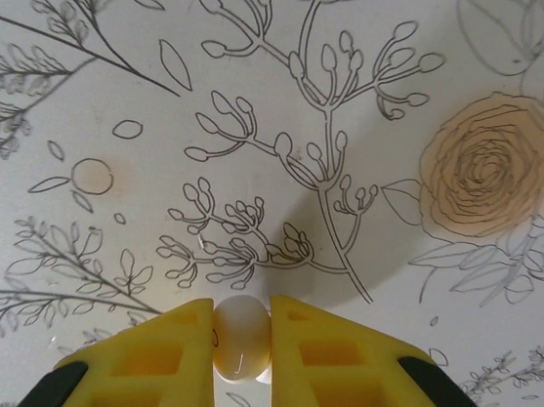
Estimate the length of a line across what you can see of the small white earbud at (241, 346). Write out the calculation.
Actual span ≈ 1.9 cm
Opposite edges: (241, 295), (241, 380)
Span in the image = 380 - 295 = 85 px
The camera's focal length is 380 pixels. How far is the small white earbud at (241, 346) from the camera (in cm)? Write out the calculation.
Depth = focal length × actual span / span in the image = 380 × 1.9 / 85 = 8.5 cm
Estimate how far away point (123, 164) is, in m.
0.086
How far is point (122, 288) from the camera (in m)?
0.097
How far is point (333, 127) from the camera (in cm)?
8.8
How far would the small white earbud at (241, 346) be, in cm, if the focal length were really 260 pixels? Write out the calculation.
Depth = focal length × actual span / span in the image = 260 × 1.9 / 85 = 5.8 cm
